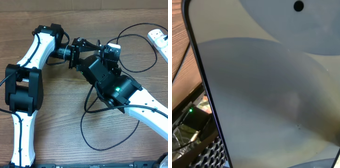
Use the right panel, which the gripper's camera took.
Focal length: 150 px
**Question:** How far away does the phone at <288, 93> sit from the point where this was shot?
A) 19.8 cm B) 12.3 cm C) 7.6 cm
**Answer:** C

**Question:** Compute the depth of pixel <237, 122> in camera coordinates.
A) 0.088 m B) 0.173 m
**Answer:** A

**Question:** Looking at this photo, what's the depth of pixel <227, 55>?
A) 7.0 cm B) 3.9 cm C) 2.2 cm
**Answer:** A

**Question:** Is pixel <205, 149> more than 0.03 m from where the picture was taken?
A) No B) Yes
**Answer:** B

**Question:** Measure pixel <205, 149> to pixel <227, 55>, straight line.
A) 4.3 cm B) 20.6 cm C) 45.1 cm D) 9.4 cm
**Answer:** A

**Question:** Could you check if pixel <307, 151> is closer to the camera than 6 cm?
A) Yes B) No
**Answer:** B

